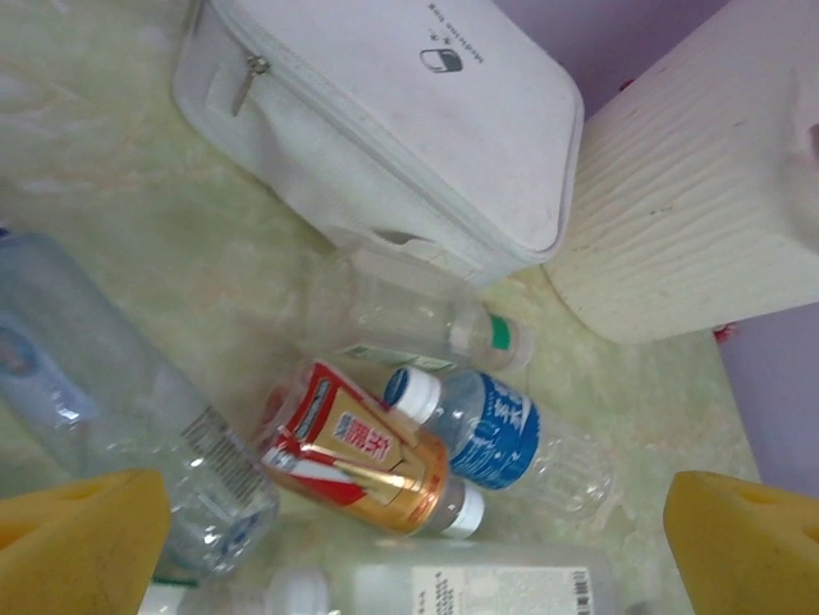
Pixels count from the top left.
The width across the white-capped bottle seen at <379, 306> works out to 61 mm.
